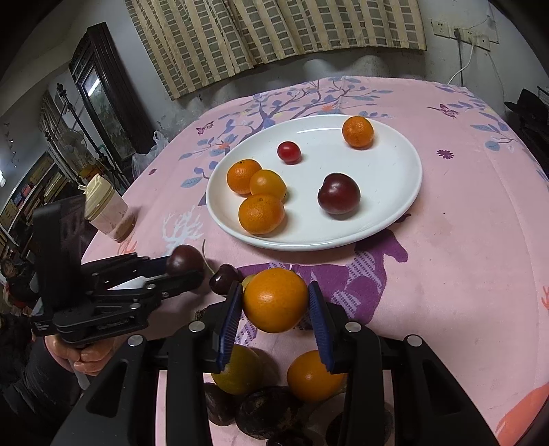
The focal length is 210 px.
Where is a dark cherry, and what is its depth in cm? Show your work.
Pixel: (222, 280)
Opposite edges: (214, 293), (235, 268)
Size in pixels = √((235 − 214)² + (293 − 268)²) = 33 px
True size ≈ 3.0 cm
Depth = focal length × true size ÷ size in pixels = 210 × 3.0 ÷ 33 = 19.1 cm
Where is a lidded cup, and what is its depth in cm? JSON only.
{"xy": [106, 209], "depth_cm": 27.8}
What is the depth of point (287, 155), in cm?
26.2
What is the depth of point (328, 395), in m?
0.095
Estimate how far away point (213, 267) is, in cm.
21.3
